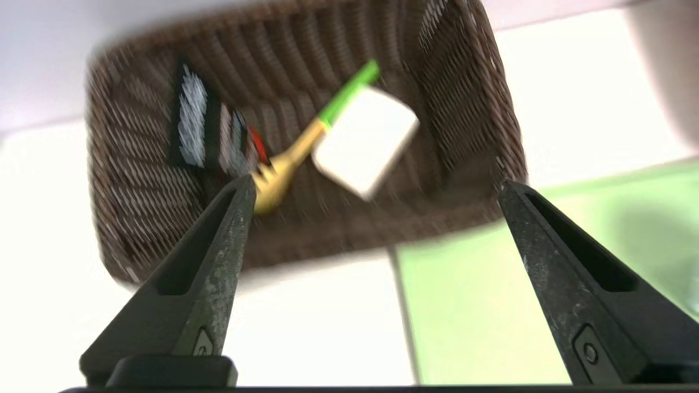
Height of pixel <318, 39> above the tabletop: 0.073 m
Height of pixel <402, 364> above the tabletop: 0.000 m
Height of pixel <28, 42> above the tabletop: 0.117 m
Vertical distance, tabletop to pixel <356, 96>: 0.046 m
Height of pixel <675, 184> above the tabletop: 0.000 m
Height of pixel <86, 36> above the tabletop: 0.111 m
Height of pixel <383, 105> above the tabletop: 0.046 m
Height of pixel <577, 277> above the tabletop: 0.236 m
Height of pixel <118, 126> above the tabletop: 0.099 m
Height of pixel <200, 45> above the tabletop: 0.095 m
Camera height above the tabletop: 0.324 m
